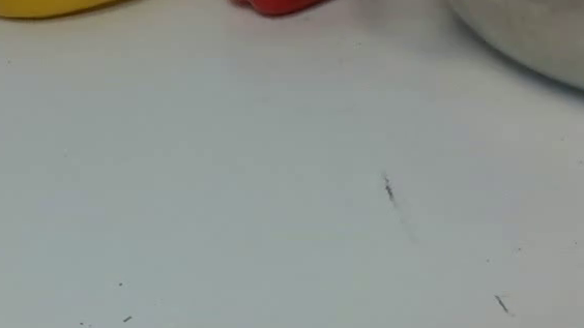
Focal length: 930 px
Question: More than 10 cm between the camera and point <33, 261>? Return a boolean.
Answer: True

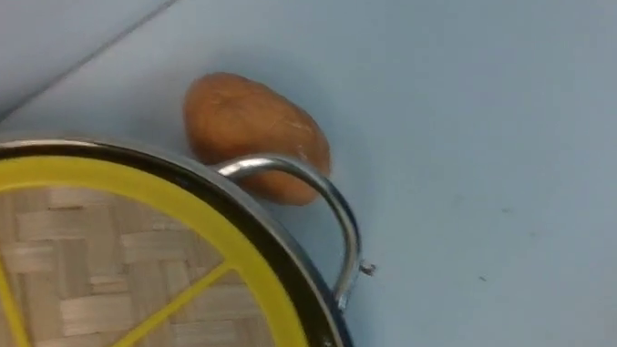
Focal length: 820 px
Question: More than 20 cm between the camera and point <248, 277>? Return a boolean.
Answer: True

